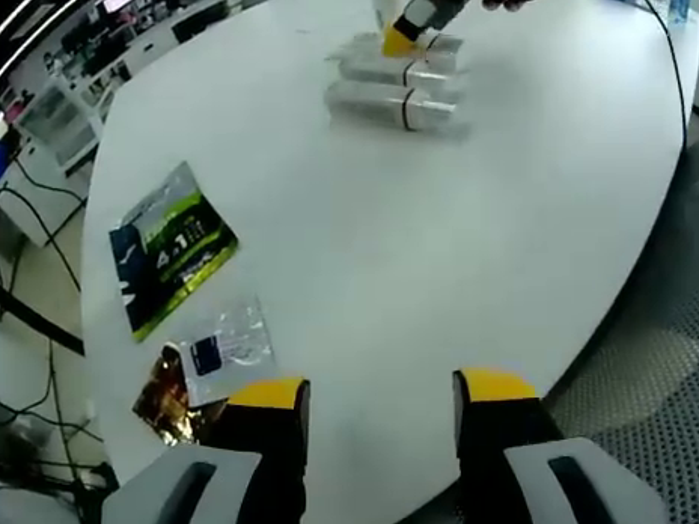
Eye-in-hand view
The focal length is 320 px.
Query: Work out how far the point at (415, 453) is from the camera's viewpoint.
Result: 130 mm
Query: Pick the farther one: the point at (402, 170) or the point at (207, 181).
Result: the point at (207, 181)
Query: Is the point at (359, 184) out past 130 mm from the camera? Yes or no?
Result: yes
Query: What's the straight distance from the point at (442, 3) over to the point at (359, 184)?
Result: 187 mm
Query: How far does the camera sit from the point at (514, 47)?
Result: 290 mm
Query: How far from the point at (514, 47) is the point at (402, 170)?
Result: 266 mm
